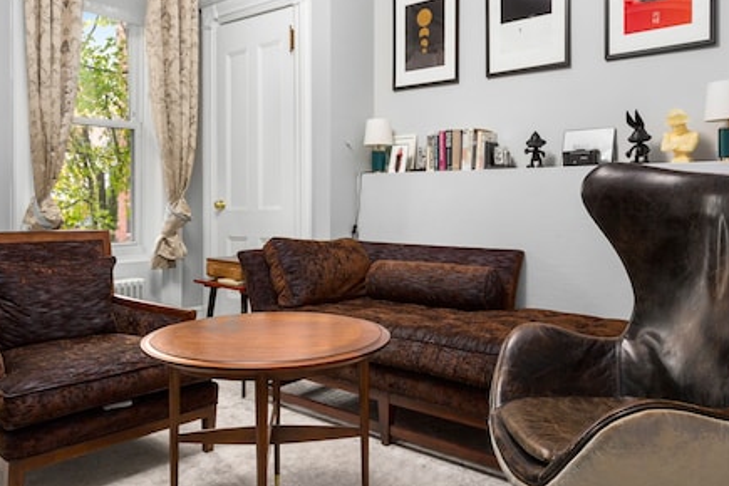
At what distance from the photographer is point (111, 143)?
4.39 metres

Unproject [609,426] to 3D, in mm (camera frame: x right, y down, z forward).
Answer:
(509, 381, 1351)

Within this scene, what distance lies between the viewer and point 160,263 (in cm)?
448

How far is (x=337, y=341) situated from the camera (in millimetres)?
1931

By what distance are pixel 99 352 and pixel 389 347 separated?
1.14 meters

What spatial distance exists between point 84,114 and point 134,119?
36cm

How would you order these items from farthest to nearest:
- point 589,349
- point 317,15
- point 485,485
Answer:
point 317,15, point 485,485, point 589,349

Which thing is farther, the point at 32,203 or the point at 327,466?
the point at 32,203

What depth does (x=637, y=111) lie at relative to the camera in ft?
10.4

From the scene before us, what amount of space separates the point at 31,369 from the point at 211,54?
305 centimetres

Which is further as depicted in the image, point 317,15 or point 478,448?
point 317,15

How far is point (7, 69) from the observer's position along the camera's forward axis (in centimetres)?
364

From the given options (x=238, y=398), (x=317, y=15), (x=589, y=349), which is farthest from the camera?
(x=317, y=15)

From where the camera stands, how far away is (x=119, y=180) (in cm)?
445

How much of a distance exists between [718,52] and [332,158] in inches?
84.4

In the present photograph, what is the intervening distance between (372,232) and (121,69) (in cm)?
216

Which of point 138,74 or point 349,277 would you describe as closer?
point 349,277

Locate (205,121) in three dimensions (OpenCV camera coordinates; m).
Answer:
(-1.20, -0.91, 4.69)

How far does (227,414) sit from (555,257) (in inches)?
69.9

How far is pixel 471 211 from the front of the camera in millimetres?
3501

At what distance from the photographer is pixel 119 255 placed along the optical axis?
4.44 meters

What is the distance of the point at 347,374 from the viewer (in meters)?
2.93

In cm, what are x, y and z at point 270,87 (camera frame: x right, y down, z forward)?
(-64, -106, 426)
